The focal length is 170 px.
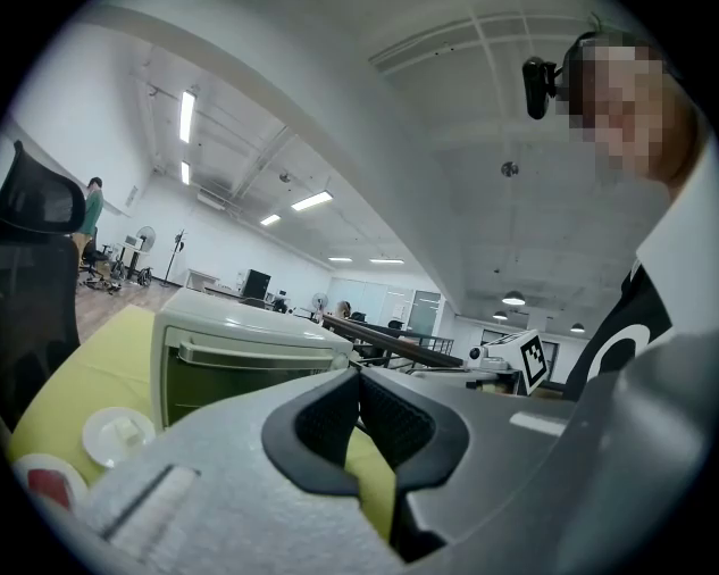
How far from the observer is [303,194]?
12.807 ft

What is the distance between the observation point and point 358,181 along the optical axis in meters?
1.362

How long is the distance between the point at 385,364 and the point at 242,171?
503.1cm

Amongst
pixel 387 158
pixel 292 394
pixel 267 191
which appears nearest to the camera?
pixel 292 394

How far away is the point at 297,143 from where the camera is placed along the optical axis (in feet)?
7.958

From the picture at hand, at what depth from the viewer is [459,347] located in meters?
5.850

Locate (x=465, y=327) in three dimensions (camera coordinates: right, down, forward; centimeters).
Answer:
(414.1, 159.5, 600.9)

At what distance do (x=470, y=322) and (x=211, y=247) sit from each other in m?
9.330

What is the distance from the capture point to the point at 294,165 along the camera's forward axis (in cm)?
297.3

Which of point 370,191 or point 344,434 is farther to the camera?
point 370,191

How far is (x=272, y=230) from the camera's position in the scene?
526.8 cm

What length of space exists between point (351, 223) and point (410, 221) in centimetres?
309.3

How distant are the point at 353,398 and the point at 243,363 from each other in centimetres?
25.4

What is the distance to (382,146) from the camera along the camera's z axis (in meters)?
1.178

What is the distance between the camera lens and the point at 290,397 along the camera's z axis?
67 mm

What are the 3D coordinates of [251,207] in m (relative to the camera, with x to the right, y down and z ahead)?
(-3.419, -2.537, 4.574)

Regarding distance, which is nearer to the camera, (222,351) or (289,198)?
(222,351)

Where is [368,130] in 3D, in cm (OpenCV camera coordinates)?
(7.4, -123.1, 104.6)

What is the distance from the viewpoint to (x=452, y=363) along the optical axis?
731 millimetres

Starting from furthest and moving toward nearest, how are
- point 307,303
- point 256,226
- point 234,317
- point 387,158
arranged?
point 307,303 → point 256,226 → point 387,158 → point 234,317

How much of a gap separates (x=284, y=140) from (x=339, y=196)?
1.725m

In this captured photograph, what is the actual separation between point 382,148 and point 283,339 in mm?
1585

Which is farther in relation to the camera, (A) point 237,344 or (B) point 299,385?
(A) point 237,344
